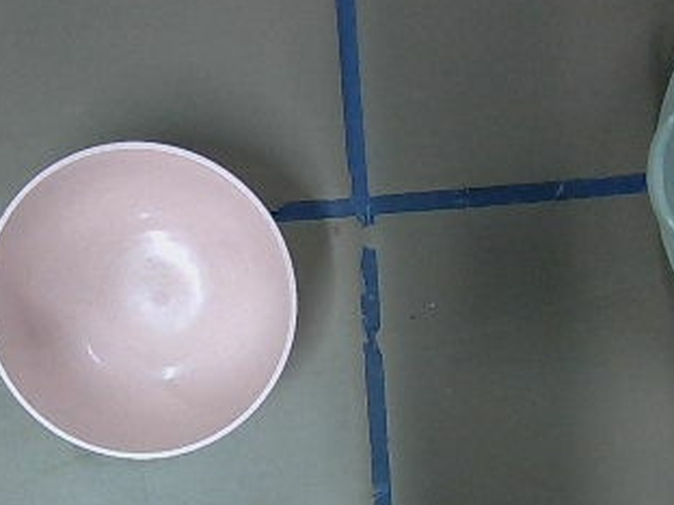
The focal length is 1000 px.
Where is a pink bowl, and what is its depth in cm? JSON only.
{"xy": [139, 281], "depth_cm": 52.8}
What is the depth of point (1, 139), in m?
0.524
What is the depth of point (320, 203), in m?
0.528
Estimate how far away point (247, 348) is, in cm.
51.1
